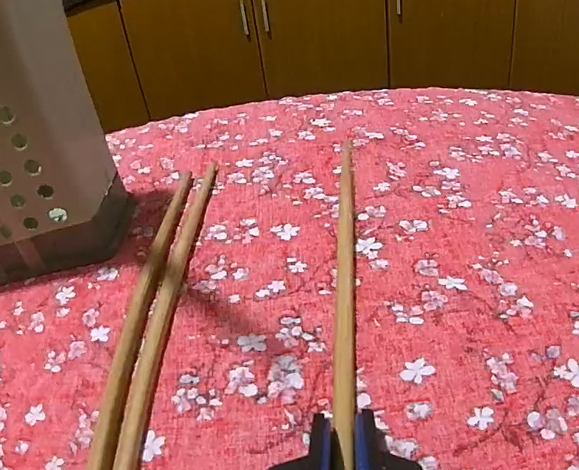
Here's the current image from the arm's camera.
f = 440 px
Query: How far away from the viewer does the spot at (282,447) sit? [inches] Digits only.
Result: 4.8
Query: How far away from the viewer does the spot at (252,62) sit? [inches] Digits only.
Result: 50.2
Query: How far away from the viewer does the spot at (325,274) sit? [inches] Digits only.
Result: 7.0
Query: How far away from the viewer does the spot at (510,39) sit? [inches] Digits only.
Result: 48.0
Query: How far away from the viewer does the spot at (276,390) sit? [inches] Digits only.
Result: 5.4
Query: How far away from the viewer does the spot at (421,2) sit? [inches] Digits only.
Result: 45.8
